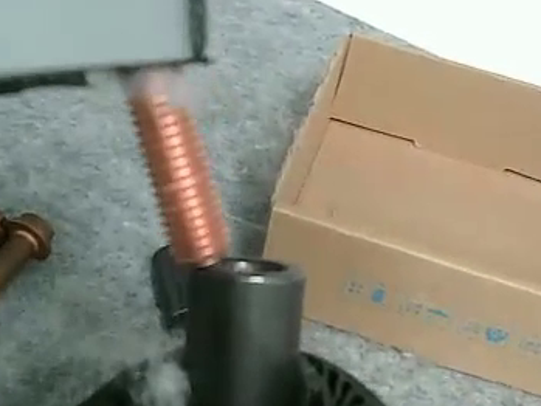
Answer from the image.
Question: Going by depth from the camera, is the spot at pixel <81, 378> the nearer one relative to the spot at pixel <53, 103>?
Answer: Yep

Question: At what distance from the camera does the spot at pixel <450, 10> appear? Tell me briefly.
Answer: The camera is 46.5 cm from the spot at pixel <450, 10>.

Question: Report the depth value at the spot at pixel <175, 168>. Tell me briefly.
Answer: 11.0 cm or so.

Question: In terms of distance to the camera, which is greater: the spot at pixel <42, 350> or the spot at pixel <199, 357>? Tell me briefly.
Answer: The spot at pixel <42, 350> is farther.

